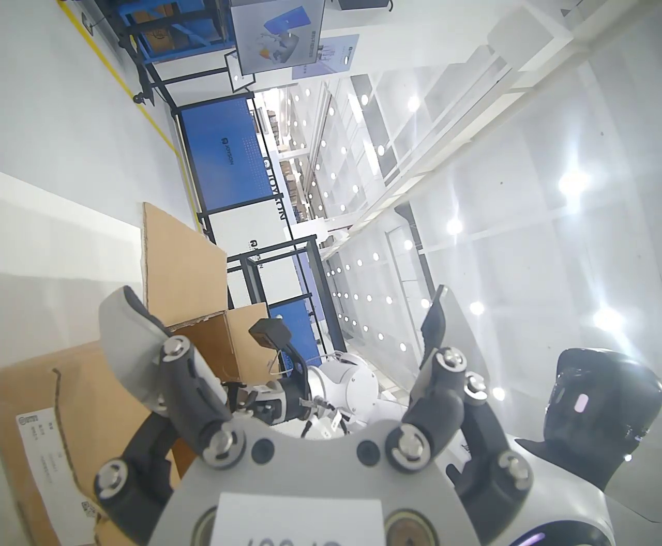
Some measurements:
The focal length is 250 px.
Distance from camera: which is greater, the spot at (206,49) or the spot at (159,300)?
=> The spot at (206,49)
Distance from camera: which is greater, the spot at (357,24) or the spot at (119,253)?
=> The spot at (357,24)
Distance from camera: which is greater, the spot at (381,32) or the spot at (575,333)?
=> The spot at (575,333)
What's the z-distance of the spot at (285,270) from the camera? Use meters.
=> Approx. 3.17 m
